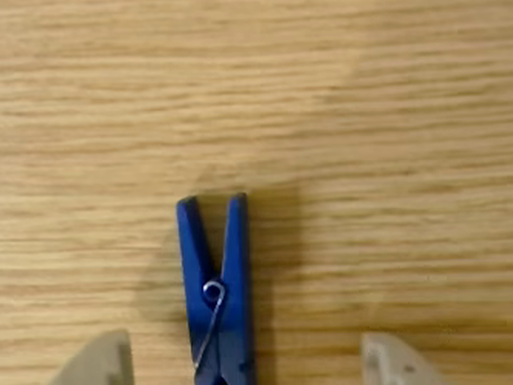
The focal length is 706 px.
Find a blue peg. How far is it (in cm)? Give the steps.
Position in the image: (221, 324)
Edges: (188, 328), (253, 324)
Size in pixels = √((253 − 188)² + (328 − 324)²) = 65 px
Actual size ≈ 1.3 cm
Depth = focal length × actual size / size in pixels = 706 × 1.3 / 65 = 14.1 cm
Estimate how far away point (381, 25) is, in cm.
12.8
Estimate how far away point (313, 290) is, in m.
0.138
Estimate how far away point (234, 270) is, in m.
0.134
